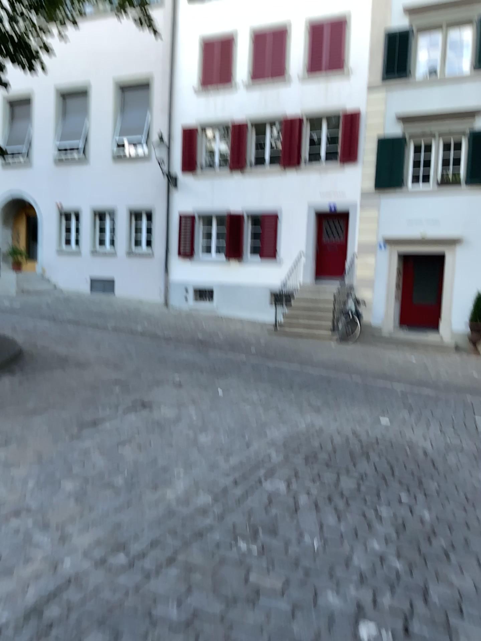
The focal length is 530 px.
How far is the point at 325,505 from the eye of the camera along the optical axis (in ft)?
11.1

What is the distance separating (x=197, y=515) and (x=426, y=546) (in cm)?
128

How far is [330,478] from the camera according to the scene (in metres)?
3.92

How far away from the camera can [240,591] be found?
7.61 feet

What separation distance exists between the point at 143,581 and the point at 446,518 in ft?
6.66

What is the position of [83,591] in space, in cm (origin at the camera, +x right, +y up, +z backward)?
(-65, -115, -220)

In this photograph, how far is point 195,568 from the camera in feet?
8.09

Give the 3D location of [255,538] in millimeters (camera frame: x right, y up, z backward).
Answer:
(85, -1196, -2838)

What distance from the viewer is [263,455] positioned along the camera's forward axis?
427cm

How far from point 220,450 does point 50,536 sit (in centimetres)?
182

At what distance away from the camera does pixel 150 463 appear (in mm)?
3809

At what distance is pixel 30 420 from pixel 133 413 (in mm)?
926

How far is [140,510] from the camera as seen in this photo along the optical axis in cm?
302

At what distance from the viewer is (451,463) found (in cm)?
456

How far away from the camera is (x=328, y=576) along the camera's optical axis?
2535mm

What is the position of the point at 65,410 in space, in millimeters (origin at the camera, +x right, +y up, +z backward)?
(-1556, -868, -4766)
